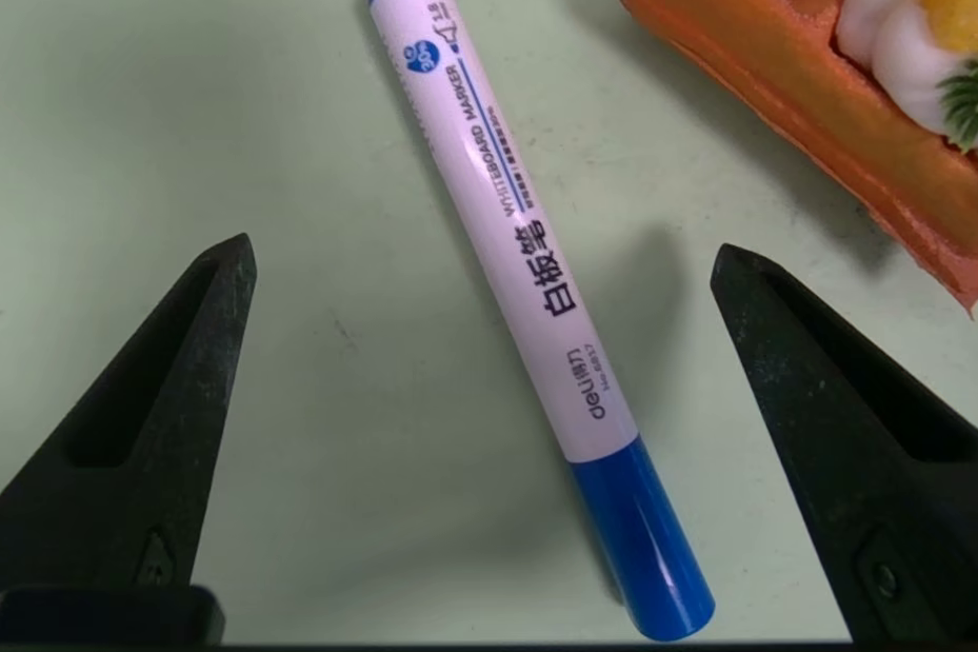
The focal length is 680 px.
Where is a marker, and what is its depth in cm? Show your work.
Position in the image: (509, 236)
Edges: (501, 309), (573, 278)
Size in pixels = √((573 - 501)² + (309 - 278)²) = 78 px
Real size ≈ 1.5 cm
Depth = focal length · real size / size in pixels = 680 · 1.5 / 78 = 13.1 cm
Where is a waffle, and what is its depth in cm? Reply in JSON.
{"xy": [809, 98], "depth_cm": 11.2}
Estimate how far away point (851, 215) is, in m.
0.138
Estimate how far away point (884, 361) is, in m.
0.090
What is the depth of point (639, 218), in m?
0.142
